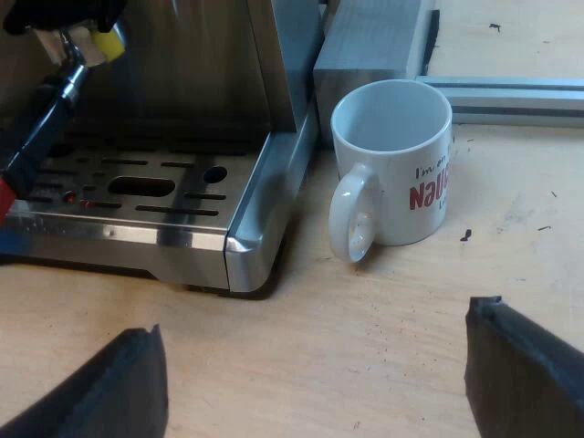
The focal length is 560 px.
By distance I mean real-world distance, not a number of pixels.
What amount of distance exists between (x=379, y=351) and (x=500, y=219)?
14.6 centimetres

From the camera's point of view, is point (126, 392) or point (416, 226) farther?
point (416, 226)

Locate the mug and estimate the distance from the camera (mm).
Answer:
(393,164), 362 mm

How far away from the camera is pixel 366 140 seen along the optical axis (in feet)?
1.41

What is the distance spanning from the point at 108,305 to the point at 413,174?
0.25m

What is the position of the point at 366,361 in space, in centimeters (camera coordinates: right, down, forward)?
(4.3, 8.7, 36.6)

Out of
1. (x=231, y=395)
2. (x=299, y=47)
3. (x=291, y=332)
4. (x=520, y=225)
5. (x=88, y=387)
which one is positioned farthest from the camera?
(x=299, y=47)

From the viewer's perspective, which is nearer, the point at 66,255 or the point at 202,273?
the point at 202,273

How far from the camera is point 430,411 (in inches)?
13.32

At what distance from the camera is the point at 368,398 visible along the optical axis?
0.35 metres

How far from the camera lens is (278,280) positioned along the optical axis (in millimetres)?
422

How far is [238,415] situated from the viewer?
1.166ft

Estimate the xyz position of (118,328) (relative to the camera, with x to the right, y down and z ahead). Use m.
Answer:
(-0.135, 0.074, 0.416)

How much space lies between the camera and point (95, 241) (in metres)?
0.41

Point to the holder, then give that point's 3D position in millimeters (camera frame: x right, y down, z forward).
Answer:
[40, 123], at (-150, -61, 326)

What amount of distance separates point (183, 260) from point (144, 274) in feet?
0.22

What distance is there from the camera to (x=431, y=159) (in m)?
0.37

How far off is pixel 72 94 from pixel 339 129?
0.17 metres

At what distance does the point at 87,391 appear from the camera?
0.08 metres
